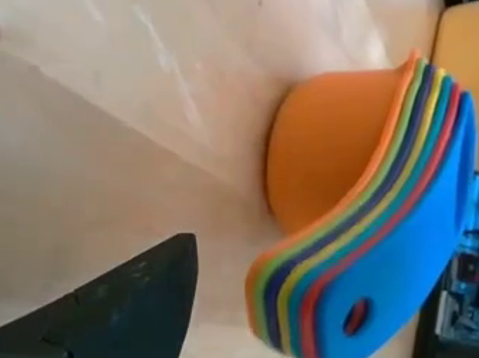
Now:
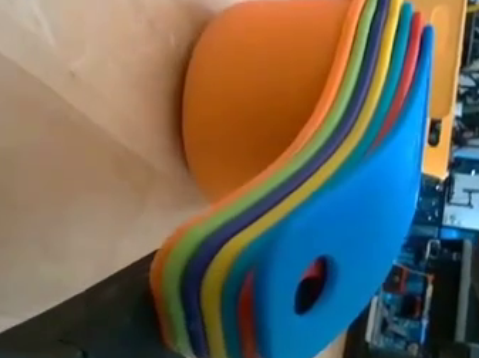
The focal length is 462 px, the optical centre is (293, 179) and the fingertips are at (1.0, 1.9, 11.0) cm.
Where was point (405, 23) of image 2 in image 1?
[445, 94]
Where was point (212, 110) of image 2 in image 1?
[289, 162]
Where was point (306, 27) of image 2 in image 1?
[364, 97]
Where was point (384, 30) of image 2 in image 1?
[426, 102]
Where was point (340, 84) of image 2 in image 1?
[386, 151]
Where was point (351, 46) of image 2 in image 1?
[397, 119]
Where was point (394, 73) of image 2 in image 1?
[431, 140]
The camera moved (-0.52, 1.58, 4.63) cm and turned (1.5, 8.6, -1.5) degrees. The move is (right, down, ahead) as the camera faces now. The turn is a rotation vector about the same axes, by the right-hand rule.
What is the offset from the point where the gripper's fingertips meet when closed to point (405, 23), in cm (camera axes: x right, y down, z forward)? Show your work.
Match in image 1: (445, 94)
Lens distortion: small
Without the rotation = (445, 94) rotated by (-1.5, -8.6, 1.5) degrees = (373, 112)
Parallax in y = 112 - 23 = 89 px
Pixels from centre = 112 - 179 = -67 px
Depth = (focal length · move down - pixels from centre · move ahead) / parallax = (462 · 1.58 - (-67) · 4.63) / 89 = (729.96 - (-310.21)) / 89 = 1040.17 / 89 = 11.7 cm
Right of the camera = (x - centre x) · depth / focal length = (405 - 293) · 11.7 / 462 = 2.8 cm
Down from the camera = (y - centre y) · depth / focal length = (23 - 179) · 11.7 / 462 = -4.0 cm
Offset = (right, down, depth) - fingertips = (2.8, -4.0, 11.7) - (1.0, 1.9, 11.0) = (1.8, -5.9, 0.7) cm
Between the fingers? no
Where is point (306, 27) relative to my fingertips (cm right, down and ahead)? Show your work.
Match in image 1: (364, 97)
Lens distortion: small
Without the rotation = (364, 97) rotated by (-1.5, -8.6, 1.5) degrees = (296, 111)
Parallax in y = 111 - 27 = 84 px
Pixels from centre = 111 - 179 = -68 px
Depth = (focal length · move down - pixels from centre · move ahead) / parallax = (462 · 1.58 - (-68) · 4.63) / 84 = (729.96 - (-314.84)) / 84 = 1044.8 / 84 = 12.4 cm
Right of the camera = (x - centre x) · depth / focal length = (306 - 293) · 12.4 / 462 = 0.3 cm
Down from the camera = (y - centre y) · depth / focal length = (27 - 179) · 12.4 / 462 = -4.1 cm
Offset = (right, down, depth) - fingertips = (0.3, -4.1, 12.4) - (1.0, 1.9, 11.0) = (-0.7, -6.0, 1.4) cm
Between the fingers? no
